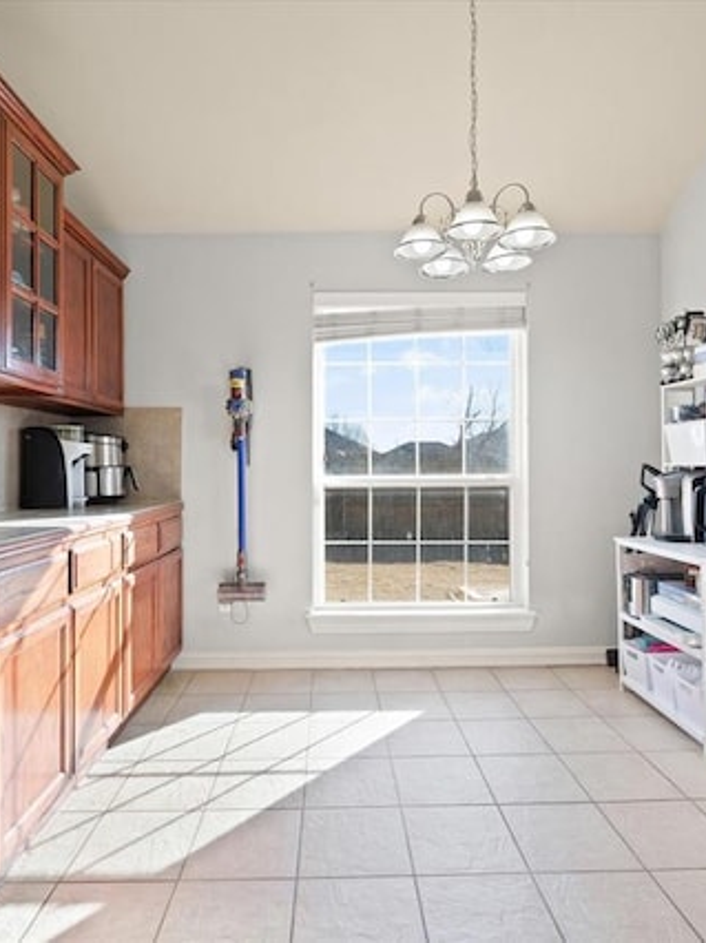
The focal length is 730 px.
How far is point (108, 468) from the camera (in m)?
3.641
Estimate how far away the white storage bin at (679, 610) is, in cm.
306.2
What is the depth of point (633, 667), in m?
3.451
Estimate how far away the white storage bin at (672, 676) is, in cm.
319.4
